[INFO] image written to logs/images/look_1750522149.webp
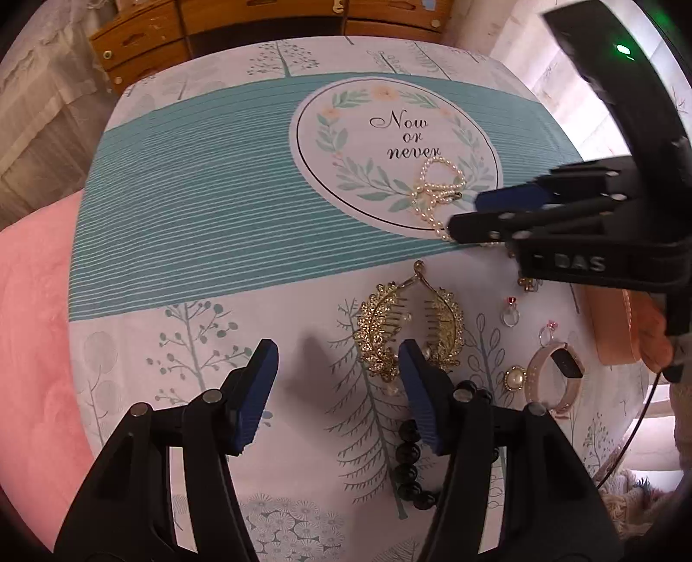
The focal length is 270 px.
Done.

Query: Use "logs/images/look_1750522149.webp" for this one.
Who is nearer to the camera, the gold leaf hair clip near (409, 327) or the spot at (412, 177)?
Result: The gold leaf hair clip near (409, 327).
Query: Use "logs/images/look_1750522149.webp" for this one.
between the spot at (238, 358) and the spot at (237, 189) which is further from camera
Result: The spot at (237, 189).
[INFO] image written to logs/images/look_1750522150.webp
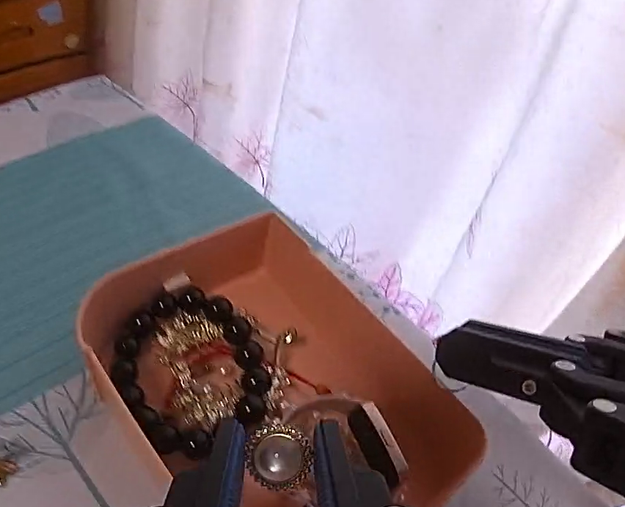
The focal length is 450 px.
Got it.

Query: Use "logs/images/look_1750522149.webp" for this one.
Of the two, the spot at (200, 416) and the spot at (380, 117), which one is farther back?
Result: The spot at (380, 117).
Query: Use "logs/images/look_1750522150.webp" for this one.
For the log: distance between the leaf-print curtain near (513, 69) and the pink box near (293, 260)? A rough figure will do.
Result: Around 24 cm.
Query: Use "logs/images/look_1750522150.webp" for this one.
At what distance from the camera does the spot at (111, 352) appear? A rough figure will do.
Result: Around 21 cm.
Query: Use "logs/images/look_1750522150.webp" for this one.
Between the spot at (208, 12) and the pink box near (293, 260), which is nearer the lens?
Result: The pink box near (293, 260).
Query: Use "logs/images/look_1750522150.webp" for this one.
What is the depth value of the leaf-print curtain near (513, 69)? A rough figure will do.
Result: Around 32 cm.
